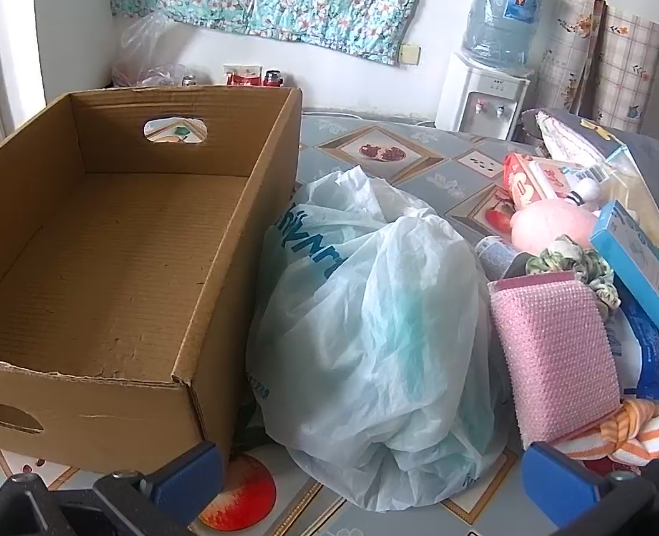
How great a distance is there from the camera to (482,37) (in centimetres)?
153.2

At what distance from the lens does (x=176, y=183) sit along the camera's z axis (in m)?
0.500

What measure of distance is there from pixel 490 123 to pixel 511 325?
173.9 centimetres

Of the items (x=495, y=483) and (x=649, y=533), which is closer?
(x=649, y=533)

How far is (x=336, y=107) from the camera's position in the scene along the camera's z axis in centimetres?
199.5

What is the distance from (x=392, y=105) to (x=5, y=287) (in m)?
1.845

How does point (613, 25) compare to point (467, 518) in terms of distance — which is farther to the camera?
point (613, 25)

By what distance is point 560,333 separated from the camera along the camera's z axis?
0.175 m

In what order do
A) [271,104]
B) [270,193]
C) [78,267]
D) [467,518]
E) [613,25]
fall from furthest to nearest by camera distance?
[613,25] → [271,104] → [78,267] → [270,193] → [467,518]

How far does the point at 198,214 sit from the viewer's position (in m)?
0.454

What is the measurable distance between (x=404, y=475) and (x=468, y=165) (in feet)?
1.517

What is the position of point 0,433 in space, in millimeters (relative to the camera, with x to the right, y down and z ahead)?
(-200, 88, 216)

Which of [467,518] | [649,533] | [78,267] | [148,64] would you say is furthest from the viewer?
[148,64]

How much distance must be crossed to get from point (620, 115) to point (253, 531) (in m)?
2.012

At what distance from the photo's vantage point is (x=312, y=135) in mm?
621

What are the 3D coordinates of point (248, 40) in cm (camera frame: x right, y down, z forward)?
(-35.6, -97.2, 180.6)

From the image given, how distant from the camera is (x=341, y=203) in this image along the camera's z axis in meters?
0.312

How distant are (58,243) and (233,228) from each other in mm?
274

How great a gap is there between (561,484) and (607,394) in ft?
0.333

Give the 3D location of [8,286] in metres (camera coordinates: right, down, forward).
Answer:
(-0.303, 0.005, 0.364)

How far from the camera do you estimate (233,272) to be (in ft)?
0.774

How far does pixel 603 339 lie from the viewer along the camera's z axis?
7.17 inches

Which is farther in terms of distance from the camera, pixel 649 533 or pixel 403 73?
pixel 403 73
